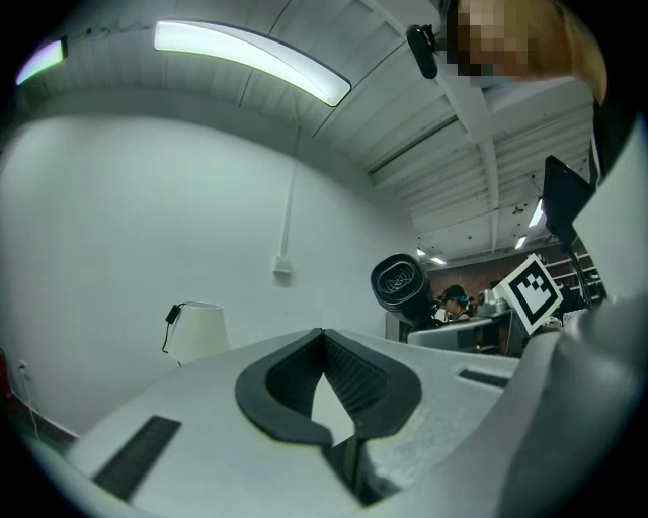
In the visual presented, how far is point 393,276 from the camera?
6.61 inches

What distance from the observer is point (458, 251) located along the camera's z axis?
14.786 ft

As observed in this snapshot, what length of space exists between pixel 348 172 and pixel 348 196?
33.2 centimetres

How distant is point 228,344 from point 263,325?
0.31 m

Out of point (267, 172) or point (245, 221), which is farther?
point (267, 172)

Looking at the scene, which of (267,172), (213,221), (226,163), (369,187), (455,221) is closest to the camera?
(213,221)

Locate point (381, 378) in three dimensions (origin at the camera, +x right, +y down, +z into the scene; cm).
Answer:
(2.6, 5.5, 5.6)

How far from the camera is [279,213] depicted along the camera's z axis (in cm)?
91.5

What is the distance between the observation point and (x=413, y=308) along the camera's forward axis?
16.3 cm

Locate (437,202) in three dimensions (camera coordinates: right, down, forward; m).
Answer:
(1.926, -0.937, 2.155)

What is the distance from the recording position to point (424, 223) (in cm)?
278.7

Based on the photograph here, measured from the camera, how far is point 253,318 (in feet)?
2.33

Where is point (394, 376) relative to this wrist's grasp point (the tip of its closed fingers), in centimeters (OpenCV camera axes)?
(2.2, -0.3, -5.8)

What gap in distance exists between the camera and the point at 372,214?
152.7 cm

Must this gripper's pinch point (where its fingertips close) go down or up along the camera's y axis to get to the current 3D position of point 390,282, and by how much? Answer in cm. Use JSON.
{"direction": "up", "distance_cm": 2.4}

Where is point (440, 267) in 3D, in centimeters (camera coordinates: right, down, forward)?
(500.0, 41.4, 560.8)

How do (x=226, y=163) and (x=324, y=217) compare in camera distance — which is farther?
(x=324, y=217)

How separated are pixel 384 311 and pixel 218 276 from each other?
1352mm

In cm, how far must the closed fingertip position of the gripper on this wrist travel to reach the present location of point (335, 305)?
96.2

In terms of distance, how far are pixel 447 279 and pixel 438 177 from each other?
5896mm

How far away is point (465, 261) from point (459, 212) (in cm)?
422.8

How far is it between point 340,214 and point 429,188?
1.70 meters

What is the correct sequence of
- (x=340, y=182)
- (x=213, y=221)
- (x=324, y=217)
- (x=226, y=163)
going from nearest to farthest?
(x=213, y=221)
(x=226, y=163)
(x=324, y=217)
(x=340, y=182)

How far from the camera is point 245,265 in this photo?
742 mm

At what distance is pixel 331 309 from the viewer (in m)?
1.00

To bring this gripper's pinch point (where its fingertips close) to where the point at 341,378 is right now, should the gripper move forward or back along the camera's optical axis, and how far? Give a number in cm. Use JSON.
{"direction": "back", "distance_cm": 2.9}

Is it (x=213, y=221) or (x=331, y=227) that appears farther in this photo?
(x=331, y=227)
